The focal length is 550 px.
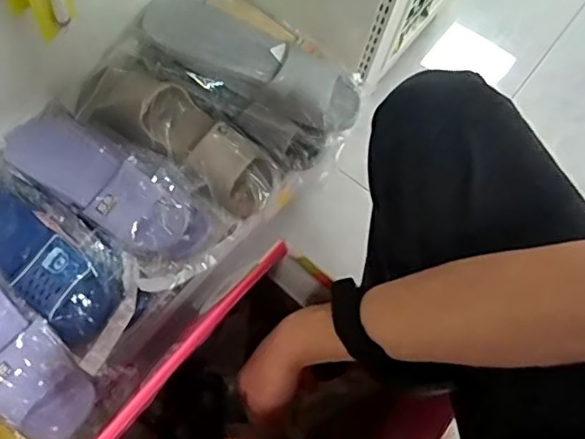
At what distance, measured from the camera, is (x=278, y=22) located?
1082 mm

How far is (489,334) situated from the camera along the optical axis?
382 millimetres

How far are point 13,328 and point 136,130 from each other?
0.35 metres

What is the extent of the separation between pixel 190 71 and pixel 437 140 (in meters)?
0.57

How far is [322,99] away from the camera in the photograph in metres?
0.88

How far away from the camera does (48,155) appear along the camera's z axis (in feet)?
2.67

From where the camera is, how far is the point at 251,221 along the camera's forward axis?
897 millimetres

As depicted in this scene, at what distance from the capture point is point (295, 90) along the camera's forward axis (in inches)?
33.93

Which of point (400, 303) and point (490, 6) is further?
point (490, 6)

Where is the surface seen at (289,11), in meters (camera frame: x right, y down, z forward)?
(-0.005, -0.407, 1.049)

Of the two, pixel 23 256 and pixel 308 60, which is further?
pixel 308 60

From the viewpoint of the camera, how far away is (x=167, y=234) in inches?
32.73

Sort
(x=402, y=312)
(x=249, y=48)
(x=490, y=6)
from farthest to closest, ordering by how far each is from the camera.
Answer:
(x=490, y=6) > (x=249, y=48) > (x=402, y=312)

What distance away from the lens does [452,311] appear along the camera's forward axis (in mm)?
396

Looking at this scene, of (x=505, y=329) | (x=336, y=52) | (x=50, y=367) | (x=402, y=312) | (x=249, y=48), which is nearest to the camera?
(x=505, y=329)

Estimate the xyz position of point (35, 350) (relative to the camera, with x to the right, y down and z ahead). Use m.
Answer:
(-0.341, 0.175, 0.713)

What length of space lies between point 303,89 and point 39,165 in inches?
16.99

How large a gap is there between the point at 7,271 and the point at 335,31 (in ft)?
2.38

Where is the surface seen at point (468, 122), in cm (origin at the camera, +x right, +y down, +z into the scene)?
(13.0, -7.4, 42.5)

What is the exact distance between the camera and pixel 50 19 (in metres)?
0.47

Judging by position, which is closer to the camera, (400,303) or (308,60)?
(400,303)

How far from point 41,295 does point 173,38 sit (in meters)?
0.45

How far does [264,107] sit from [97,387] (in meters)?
0.49
